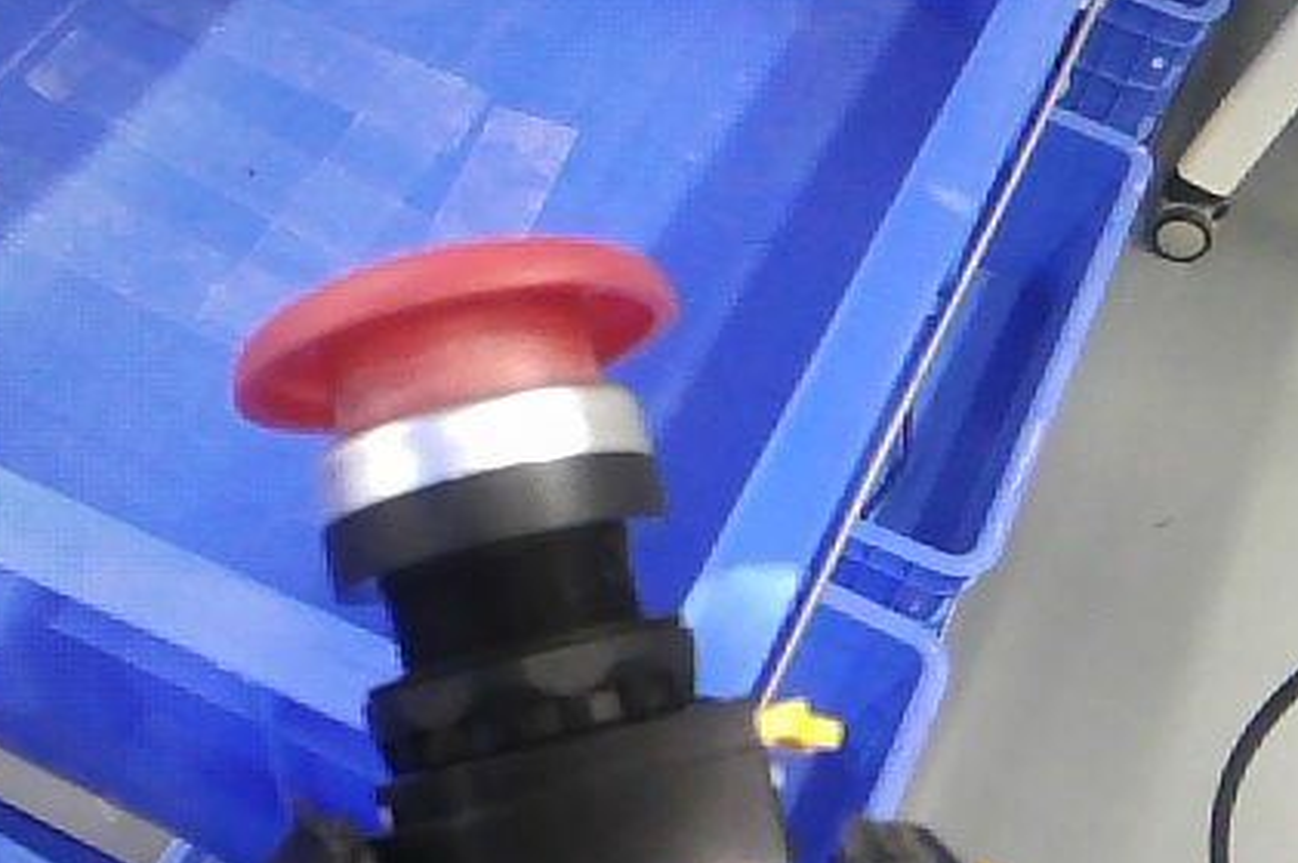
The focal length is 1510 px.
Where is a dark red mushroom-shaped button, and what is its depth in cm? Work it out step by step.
Pixel: (420, 334)
Edge pixels: (240, 374), (668, 283)
Size in pixels = √((668 - 240)² + (374 - 283)²) = 438 px
True size ≈ 3.6 cm
Distance = focal length · true size / size in pixels = 1510 · 3.6 / 438 = 12.4 cm
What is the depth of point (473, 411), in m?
0.12
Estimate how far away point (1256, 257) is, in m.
1.44
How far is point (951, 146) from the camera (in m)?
0.31
